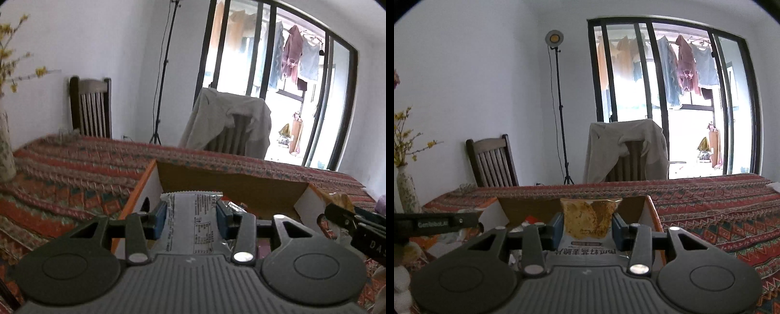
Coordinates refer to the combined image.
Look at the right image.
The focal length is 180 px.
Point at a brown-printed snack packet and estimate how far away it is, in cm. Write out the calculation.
Pixel: (587, 218)
Opposite edges: (590, 199), (590, 237)
Apparent size = 237 − 199 = 38 px
Actual size ≈ 2.9 cm
Depth = focal length × actual size ÷ apparent size = 180 × 2.9 ÷ 38 = 13.7 cm
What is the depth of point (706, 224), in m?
0.303
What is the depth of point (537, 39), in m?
1.601
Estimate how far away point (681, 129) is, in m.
3.123
